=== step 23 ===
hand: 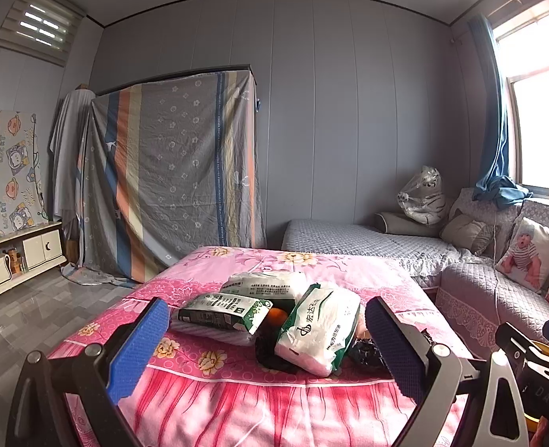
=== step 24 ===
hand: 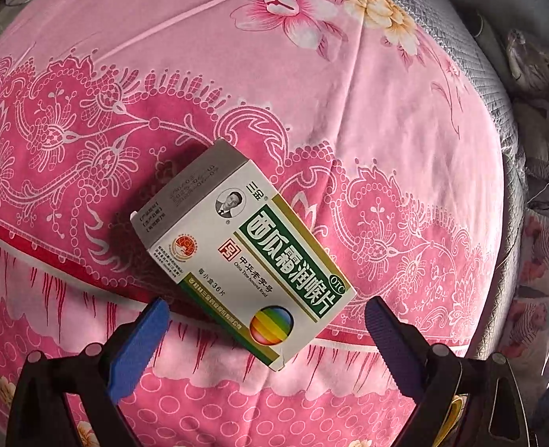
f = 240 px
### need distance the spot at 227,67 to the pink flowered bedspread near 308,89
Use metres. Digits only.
0.06

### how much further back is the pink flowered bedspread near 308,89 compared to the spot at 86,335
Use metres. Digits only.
0.05

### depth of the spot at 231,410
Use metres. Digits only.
0.13

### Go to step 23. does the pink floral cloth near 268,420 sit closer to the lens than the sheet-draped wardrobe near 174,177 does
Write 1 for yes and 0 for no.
1

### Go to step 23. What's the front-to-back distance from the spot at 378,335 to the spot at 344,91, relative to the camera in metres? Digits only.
1.84

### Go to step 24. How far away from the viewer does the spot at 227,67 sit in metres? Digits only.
0.13

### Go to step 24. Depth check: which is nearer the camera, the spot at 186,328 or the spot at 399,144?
spot at 186,328

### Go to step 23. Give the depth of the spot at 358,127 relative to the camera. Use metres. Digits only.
1.99

